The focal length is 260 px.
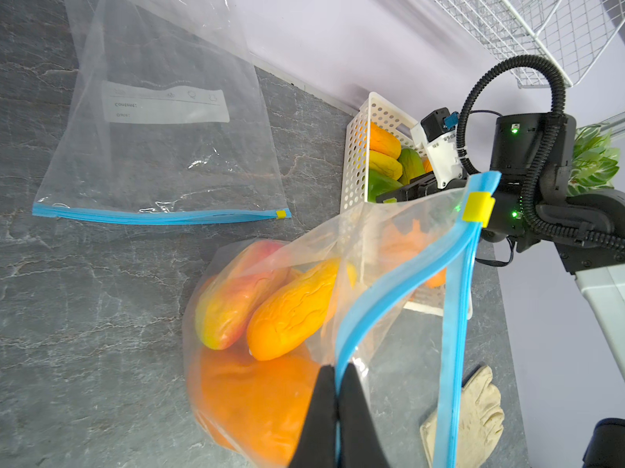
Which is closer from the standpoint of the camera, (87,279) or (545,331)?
(87,279)

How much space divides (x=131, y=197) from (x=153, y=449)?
24.9cm

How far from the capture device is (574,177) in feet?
1.272

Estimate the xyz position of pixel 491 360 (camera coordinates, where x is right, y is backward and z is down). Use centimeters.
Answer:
(41.5, -58.2, 27.4)

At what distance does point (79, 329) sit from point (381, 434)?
1.354ft

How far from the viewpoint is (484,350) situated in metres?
0.578

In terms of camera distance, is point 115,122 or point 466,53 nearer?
point 115,122

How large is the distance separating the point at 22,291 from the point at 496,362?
80.6 centimetres

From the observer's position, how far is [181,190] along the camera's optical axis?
0.343 meters

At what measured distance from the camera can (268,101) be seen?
0.442m

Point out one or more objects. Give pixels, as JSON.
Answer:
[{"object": "little yellow slider", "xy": [477, 209]}]

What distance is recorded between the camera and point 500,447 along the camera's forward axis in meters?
0.528

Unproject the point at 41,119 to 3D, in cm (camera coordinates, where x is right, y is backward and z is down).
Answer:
(-28.2, -29.5, -11.3)

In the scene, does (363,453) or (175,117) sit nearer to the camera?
(363,453)

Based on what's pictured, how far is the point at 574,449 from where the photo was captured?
0.535 meters

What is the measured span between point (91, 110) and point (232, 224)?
19.4 centimetres

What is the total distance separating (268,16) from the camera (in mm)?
411

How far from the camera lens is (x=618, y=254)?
0.700 feet
